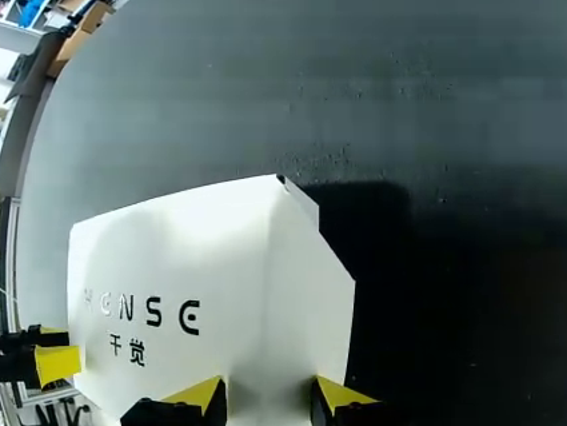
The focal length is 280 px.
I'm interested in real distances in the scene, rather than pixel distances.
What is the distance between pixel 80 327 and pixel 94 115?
29.3cm

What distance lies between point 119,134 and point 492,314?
33.9cm

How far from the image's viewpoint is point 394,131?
0.138m

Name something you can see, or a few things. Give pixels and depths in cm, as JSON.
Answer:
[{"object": "box", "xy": [206, 277], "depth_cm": 10.5}]

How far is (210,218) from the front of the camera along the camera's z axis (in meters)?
0.111

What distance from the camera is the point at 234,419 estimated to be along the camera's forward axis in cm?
8.4

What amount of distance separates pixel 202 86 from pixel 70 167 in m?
0.257

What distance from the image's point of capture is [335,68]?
160mm

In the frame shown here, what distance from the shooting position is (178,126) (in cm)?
21.0

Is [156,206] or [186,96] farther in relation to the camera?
[186,96]

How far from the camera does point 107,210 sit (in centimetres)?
23.8

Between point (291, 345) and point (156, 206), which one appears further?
point (156, 206)

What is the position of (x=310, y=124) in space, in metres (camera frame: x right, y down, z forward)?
(0.016, -0.052, 0.159)

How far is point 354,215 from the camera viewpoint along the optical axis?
0.138 m

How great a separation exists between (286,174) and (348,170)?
0.036 meters

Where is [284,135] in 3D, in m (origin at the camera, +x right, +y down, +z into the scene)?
(0.001, -0.047, 0.165)

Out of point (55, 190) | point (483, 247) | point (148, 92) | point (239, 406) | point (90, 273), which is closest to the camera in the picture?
point (239, 406)

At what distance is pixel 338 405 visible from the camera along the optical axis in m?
0.073
